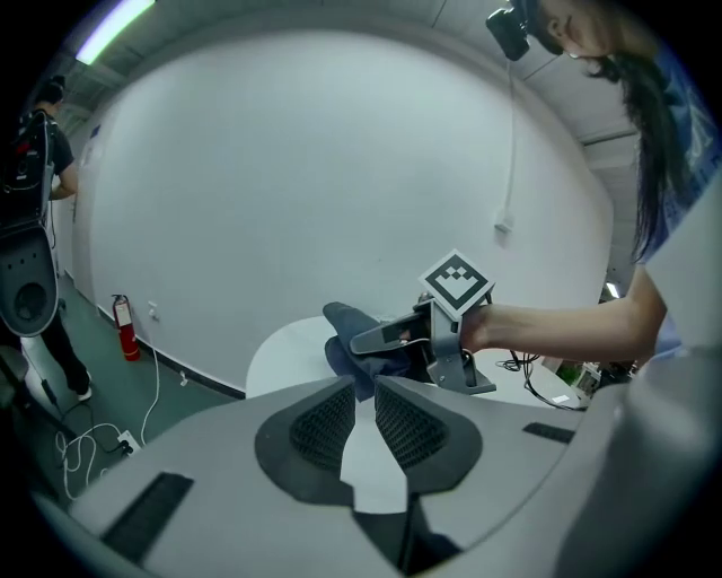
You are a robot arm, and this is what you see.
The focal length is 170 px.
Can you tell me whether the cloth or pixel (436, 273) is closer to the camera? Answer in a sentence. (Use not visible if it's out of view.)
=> When the cloth and pixel (436, 273) are compared by distance to the camera, the closer is pixel (436, 273).
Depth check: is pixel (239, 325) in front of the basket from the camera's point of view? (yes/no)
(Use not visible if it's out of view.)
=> not visible
